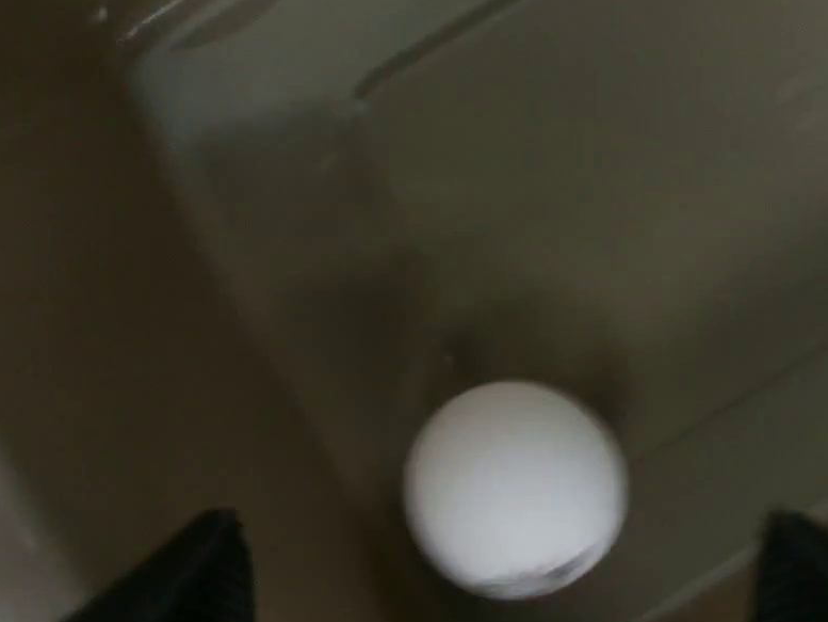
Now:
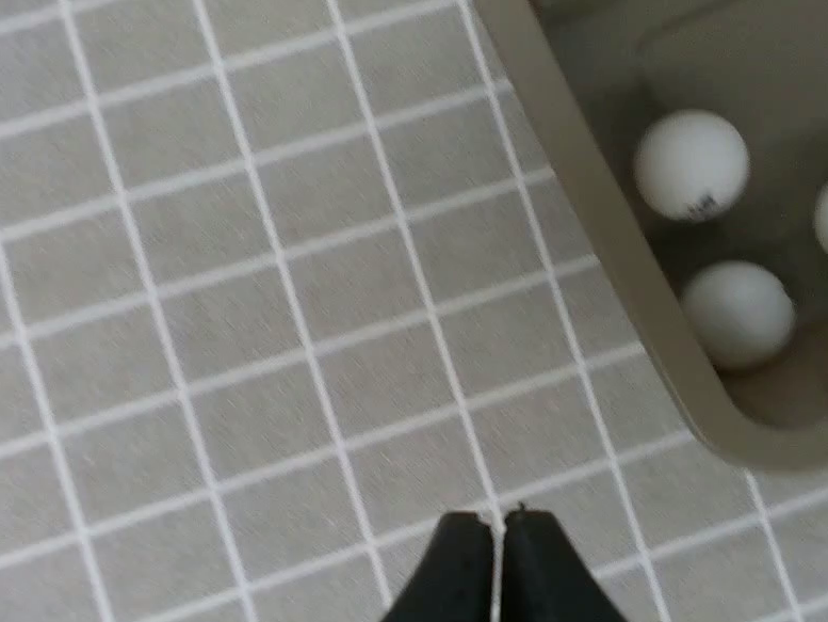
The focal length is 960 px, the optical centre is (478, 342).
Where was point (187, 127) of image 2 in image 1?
out of view
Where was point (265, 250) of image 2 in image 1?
out of view
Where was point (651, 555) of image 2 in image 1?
out of view
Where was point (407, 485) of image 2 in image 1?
out of view
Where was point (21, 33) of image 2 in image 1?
out of view
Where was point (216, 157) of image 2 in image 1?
out of view
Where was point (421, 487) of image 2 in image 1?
out of view
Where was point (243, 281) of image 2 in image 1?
out of view
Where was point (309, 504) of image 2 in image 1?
out of view
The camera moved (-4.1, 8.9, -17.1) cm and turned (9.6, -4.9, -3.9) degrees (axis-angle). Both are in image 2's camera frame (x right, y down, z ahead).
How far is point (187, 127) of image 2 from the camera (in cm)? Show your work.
In image 1: out of view, so can't triangulate
Depth by eye ≈ 36.2 cm
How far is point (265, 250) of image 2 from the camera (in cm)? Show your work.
In image 1: out of view, so can't triangulate
Depth by eye ≈ 36.0 cm
